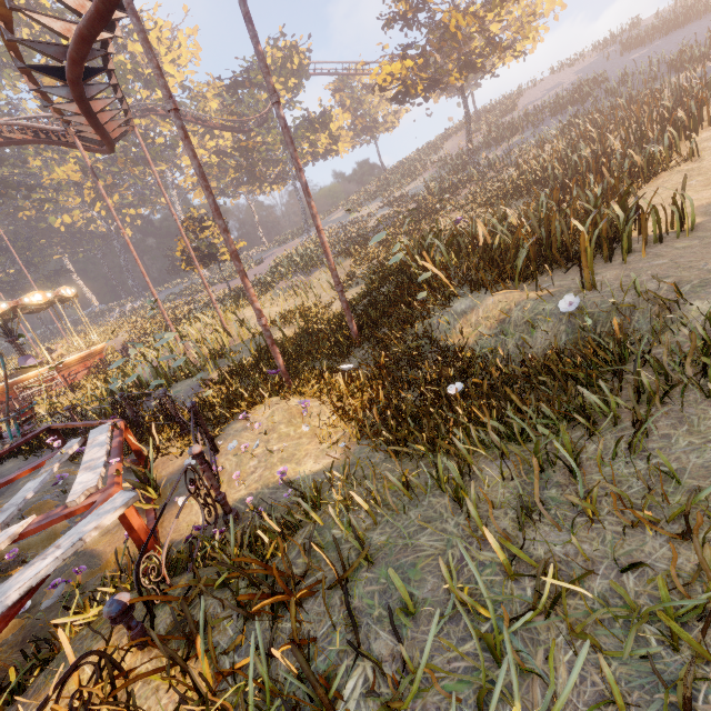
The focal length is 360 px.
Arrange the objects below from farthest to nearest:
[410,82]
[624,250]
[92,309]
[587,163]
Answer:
[92,309] > [410,82] > [587,163] > [624,250]

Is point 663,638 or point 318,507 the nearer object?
point 663,638

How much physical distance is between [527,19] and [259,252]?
154 ft

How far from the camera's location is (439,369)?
20.1ft

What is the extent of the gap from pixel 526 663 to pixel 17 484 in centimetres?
1029

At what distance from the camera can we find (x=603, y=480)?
222cm

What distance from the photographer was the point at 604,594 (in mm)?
1652

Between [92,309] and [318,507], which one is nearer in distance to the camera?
[318,507]

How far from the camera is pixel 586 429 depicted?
9.14ft

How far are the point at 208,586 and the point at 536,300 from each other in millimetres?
5597

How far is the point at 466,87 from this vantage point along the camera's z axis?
42.6m

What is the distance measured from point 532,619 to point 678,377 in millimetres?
2339

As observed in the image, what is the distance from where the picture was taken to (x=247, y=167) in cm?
4138

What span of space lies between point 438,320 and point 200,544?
509 centimetres

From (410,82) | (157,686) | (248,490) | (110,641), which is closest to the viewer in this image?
(157,686)

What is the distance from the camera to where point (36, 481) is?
4922 millimetres

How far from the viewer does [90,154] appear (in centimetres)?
4325

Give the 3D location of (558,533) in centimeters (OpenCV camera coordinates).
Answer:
(115, 101, 202)

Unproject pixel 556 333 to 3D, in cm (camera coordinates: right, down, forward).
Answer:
(292, -32, 518)

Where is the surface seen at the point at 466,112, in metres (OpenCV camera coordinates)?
(7.89, -17.33, 25.38)

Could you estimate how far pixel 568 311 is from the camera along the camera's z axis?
16.8ft

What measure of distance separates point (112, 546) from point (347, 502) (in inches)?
174

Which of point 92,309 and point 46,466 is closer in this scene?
point 46,466
